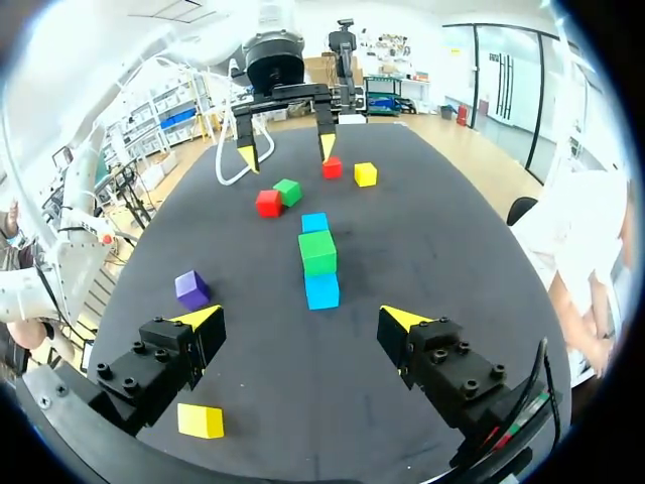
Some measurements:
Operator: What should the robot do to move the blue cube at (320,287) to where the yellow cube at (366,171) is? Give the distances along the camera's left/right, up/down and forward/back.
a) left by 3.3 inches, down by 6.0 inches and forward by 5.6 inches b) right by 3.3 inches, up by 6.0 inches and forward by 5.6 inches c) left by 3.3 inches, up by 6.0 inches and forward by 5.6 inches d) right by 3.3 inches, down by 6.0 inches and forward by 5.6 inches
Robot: b
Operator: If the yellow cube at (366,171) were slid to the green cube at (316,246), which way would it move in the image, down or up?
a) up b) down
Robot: b
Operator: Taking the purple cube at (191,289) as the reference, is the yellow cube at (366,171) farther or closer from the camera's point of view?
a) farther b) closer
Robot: a
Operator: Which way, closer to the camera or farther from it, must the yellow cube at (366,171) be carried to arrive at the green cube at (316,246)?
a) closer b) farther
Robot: a
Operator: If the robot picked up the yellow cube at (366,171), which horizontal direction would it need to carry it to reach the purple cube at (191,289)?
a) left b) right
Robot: a
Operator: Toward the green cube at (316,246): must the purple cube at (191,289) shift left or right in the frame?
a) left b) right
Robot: b
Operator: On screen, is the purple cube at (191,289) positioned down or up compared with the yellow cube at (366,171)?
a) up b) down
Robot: b
